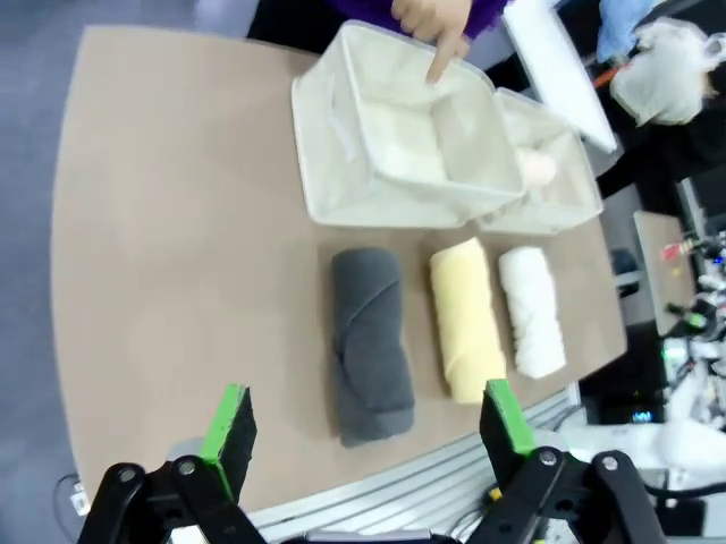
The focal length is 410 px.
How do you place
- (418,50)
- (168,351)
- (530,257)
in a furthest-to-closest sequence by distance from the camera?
(530,257) → (418,50) → (168,351)

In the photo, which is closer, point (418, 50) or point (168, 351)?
point (168, 351)

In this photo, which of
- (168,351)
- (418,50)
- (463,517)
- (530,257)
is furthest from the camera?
(463,517)

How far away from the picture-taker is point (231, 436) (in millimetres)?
113

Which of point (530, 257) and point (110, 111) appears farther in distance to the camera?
point (530, 257)

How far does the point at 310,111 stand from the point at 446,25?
201mm

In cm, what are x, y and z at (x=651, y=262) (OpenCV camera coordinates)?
(139.0, -8.0, 162.8)

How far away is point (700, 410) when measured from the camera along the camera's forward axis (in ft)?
5.901

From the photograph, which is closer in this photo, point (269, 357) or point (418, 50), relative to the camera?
point (269, 357)

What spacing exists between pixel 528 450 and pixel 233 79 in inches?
20.73

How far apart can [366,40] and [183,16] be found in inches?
54.56

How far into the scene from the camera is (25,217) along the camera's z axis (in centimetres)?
90.7

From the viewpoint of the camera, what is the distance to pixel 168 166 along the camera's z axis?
1.330 feet

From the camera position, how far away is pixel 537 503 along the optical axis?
3.11 inches

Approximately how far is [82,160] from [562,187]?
85.1 cm

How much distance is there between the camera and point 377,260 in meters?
0.444

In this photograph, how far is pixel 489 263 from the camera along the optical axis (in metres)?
0.669

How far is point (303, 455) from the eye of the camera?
42.0cm

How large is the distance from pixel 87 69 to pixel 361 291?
1.377ft

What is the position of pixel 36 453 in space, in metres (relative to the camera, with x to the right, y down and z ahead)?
(-0.890, 0.480, 0.795)

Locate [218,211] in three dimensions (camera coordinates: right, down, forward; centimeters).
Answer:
(-15.7, -7.4, 42.9)

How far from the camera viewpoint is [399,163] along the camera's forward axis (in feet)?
1.963

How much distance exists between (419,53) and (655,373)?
6.067 feet
